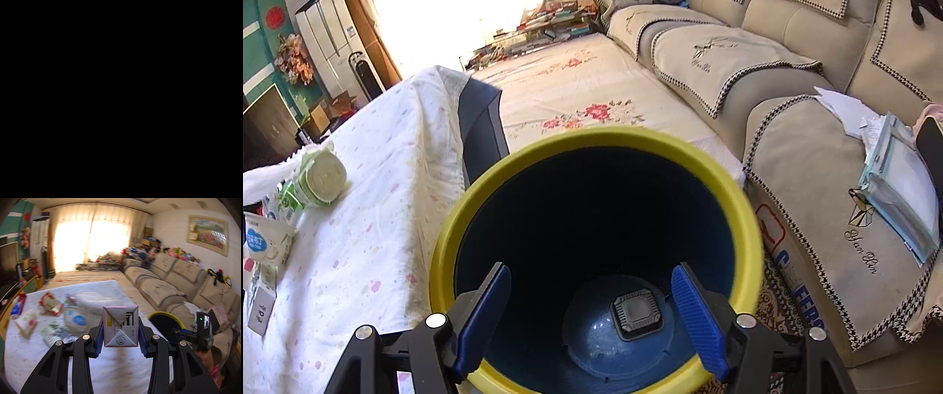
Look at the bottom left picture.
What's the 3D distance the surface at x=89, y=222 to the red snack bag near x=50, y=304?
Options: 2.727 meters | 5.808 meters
2.727 meters
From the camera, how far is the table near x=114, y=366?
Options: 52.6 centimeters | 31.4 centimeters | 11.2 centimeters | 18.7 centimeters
18.7 centimeters
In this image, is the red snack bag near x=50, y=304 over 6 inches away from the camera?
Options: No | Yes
Yes
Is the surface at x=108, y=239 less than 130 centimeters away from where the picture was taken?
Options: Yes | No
No
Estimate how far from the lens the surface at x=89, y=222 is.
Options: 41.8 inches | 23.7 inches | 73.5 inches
73.5 inches
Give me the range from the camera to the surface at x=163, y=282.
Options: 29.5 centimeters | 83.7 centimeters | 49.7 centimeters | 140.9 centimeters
140.9 centimeters
